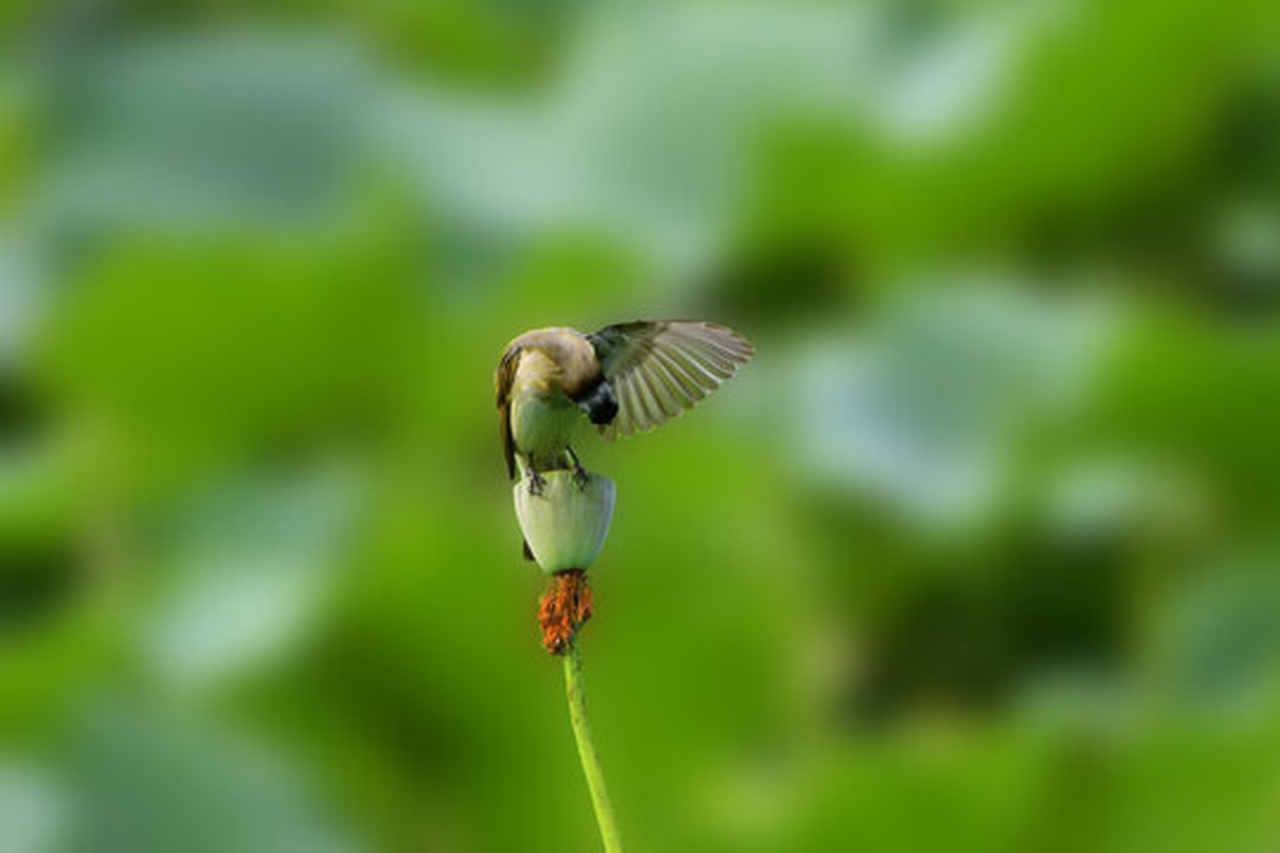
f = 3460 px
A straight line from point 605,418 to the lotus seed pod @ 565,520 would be 0.2 ft long.
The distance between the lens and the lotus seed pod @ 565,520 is 4.4 ft.
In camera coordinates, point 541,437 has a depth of 4.3 ft.
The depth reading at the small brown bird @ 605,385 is 4.3 ft.
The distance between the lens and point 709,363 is 4.3 ft.
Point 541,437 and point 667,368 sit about 0.2 ft from each other.
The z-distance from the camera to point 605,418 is 4.2 ft.
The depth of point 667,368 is 4.3 ft.
